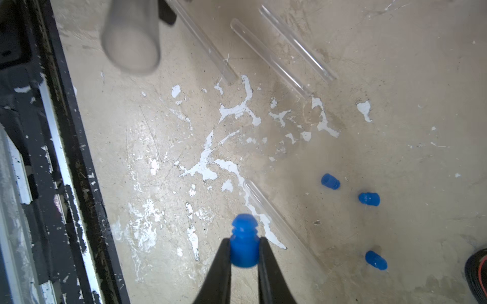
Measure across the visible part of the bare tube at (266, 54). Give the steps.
True size ≈ 15.5 cm
Edges: (231, 20), (309, 96)
Apparent size = √((309 - 231)² + (96 - 20)²) = 109 px
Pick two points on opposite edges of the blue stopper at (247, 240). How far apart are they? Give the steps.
True size ≈ 1.5 cm
Edges: (229, 240), (259, 240)
Apparent size = 259 - 229 = 30 px
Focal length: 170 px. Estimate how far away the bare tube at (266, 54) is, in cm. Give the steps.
Depth = focal length × true size / apparent size = 170 × 15.5 / 109 = 24.2 cm
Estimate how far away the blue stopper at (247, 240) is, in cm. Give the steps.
Depth = focal length × true size / apparent size = 170 × 1.5 / 30 = 8.5 cm
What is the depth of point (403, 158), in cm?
24.8
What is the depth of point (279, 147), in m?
0.238
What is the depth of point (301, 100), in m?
0.247
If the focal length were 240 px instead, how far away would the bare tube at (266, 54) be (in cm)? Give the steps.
Depth = focal length × true size / apparent size = 240 × 15.5 / 109 = 34.1 cm
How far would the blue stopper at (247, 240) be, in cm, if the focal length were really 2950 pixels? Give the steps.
Depth = focal length × true size / apparent size = 2950 × 1.5 / 30 = 147.5 cm
